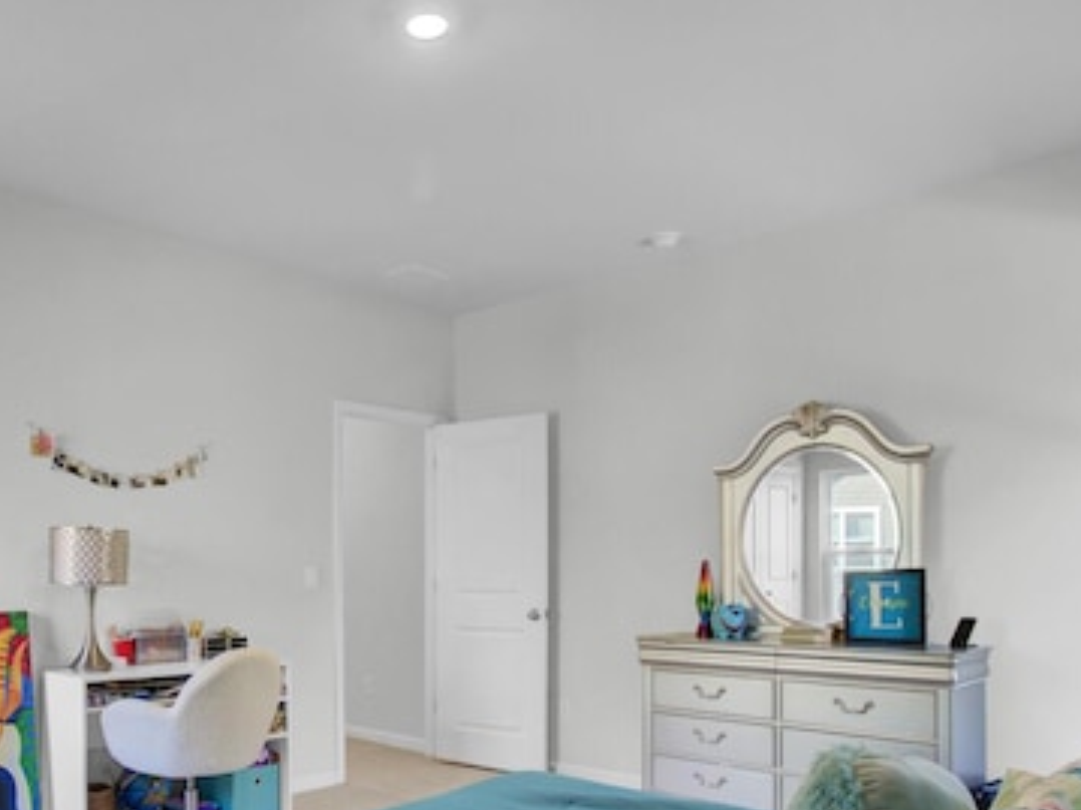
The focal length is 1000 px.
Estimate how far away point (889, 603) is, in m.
3.89
